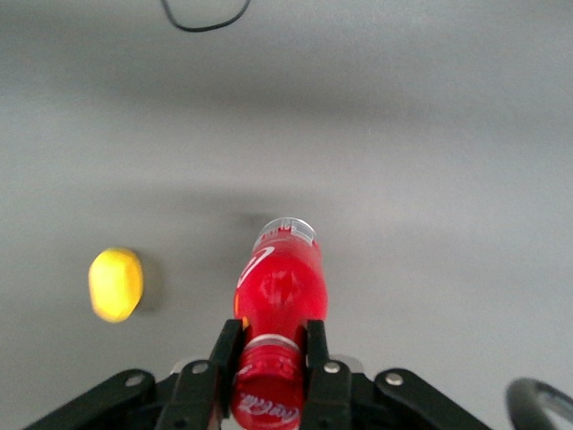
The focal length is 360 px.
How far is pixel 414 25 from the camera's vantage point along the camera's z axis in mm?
369

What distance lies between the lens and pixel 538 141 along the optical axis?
1.269 ft

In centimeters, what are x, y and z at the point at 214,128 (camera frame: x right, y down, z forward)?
(-7.9, -9.5, 39.6)

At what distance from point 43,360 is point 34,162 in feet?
0.83

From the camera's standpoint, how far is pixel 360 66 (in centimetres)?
37.8

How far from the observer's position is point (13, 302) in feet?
1.47

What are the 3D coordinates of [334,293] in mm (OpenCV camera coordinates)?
(57, 94, 430)

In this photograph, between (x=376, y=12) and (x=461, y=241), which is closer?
(x=376, y=12)

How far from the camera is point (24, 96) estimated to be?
15.62 inches

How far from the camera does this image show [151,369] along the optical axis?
1.509 feet

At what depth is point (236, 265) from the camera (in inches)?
16.81

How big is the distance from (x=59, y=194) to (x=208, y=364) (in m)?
0.39

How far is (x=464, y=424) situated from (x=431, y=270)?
0.36 metres

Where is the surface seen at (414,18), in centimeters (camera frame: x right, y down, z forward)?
(13.2, -20.3, 36.7)

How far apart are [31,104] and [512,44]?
523 millimetres

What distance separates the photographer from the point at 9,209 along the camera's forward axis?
42.4cm

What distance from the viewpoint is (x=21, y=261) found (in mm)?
436

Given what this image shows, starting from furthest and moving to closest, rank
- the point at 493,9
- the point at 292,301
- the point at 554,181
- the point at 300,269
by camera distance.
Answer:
the point at 554,181, the point at 493,9, the point at 300,269, the point at 292,301

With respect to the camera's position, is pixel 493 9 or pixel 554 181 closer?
pixel 493 9

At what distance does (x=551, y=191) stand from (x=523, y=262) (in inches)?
3.41

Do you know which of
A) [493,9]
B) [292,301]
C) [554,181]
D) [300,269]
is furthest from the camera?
[554,181]

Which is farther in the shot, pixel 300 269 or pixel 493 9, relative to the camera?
pixel 493 9

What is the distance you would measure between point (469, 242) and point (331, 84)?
9.45 inches
